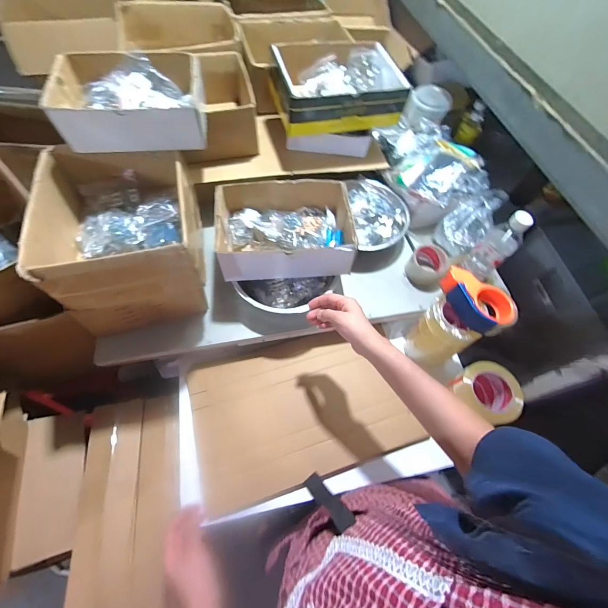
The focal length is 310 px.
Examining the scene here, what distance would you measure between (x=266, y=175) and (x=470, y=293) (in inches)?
21.76

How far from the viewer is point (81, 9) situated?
57.07 inches

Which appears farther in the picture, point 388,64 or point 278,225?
point 388,64

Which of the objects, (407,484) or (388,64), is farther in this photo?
(388,64)

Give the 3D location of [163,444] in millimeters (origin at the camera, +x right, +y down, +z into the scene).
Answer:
(-348, 346, 754)

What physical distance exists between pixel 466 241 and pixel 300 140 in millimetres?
511

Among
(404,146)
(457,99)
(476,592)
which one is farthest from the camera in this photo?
(457,99)

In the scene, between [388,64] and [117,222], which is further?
[388,64]

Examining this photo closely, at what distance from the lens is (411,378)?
0.472 meters

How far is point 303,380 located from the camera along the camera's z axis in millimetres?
716

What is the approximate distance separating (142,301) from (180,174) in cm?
25.1

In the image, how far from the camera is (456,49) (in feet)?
2.890

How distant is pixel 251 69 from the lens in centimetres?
80.0

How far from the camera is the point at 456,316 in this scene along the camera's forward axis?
0.637 metres

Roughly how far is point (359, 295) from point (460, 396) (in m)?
0.317

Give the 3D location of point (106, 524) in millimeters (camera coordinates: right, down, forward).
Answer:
(-424, 472, 655)

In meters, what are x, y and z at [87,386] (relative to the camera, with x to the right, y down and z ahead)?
(-0.570, 0.217, 0.804)

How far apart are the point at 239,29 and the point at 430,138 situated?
627 millimetres

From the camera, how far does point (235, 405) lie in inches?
28.01

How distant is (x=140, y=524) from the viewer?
2.192ft

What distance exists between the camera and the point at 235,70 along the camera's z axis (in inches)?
32.83

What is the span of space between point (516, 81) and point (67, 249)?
3.400 feet

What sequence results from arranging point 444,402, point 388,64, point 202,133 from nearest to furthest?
1. point 444,402
2. point 202,133
3. point 388,64
